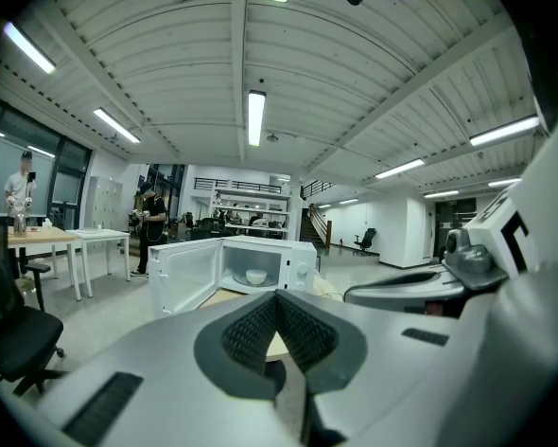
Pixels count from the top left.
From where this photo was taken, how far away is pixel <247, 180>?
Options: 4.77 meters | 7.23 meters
4.77 meters
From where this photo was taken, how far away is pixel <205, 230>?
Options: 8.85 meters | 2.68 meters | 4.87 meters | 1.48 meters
1.48 meters
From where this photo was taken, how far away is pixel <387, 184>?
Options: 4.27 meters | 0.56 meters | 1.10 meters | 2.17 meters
4.27 meters
